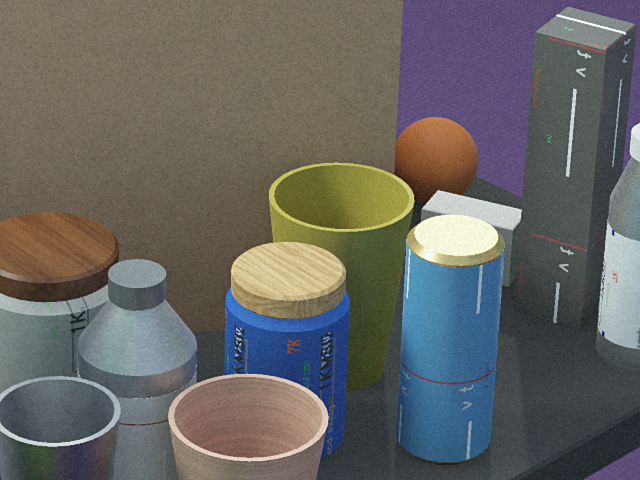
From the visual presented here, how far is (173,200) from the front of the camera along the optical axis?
1.556 m

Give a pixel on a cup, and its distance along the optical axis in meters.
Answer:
[356,249], 1.488 meters

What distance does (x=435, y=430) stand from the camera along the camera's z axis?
4.818 feet

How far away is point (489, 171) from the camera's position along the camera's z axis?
3797 mm

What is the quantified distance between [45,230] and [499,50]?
2747mm

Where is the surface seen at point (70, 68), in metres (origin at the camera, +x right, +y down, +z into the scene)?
(-0.141, -0.097, 1.508)

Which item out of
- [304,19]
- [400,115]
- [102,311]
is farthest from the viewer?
[400,115]

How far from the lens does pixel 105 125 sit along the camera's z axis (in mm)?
1527

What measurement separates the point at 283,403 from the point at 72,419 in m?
0.111

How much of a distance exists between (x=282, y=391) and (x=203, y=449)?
0.076 metres

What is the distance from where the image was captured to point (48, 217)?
146.9 centimetres

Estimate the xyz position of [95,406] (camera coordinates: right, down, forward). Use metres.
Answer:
(-0.115, 0.085, 1.368)

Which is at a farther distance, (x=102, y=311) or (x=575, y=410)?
(x=575, y=410)

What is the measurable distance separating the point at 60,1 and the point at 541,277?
0.343 metres

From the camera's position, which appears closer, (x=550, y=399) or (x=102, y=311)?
(x=102, y=311)

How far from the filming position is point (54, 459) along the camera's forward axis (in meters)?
1.320

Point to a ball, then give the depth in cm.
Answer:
[436,158], 171.4 cm

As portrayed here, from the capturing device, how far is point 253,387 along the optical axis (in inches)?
55.18

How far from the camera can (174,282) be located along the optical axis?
1.583m
